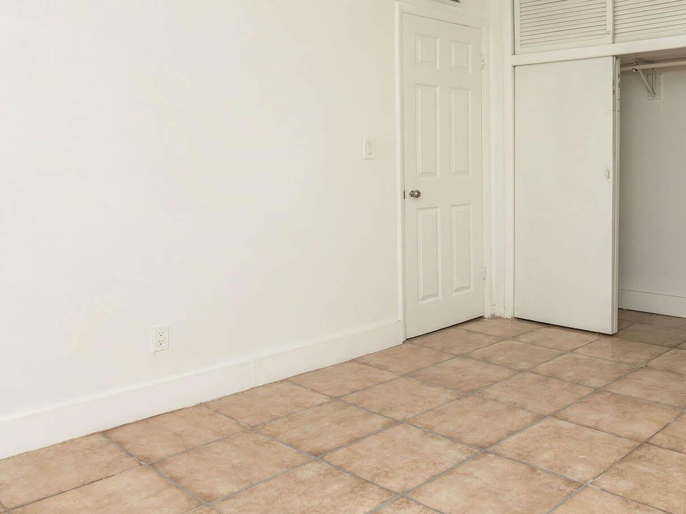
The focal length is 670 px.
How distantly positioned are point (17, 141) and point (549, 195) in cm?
337

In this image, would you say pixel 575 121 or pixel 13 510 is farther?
pixel 575 121

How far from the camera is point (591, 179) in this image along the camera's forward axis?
4.53 m

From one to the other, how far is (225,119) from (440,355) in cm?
198

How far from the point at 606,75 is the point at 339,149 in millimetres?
1941

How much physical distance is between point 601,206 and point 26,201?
3.44 m

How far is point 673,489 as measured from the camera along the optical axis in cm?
242

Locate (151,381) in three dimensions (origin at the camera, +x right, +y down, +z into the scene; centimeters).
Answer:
(-91, 60, 358)

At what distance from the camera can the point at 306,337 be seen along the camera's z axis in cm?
415

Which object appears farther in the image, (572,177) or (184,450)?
(572,177)

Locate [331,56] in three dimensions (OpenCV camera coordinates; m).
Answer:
(-0.06, -1.23, 4.07)

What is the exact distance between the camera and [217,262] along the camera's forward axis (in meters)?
3.73

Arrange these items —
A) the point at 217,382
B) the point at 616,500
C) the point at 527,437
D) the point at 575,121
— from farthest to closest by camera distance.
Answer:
the point at 575,121 > the point at 217,382 > the point at 527,437 > the point at 616,500

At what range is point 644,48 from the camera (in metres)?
4.10

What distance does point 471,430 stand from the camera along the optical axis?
3.11m

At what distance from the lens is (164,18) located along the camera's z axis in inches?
135

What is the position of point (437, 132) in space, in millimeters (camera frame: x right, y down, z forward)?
(682, -904, 4717)

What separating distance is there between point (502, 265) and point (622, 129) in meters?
1.53

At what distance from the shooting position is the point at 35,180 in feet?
10.4

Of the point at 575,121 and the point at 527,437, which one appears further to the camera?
the point at 575,121

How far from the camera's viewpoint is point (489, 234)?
5154mm

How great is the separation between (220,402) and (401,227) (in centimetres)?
162

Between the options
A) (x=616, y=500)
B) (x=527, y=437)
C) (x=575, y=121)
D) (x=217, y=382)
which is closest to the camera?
(x=616, y=500)
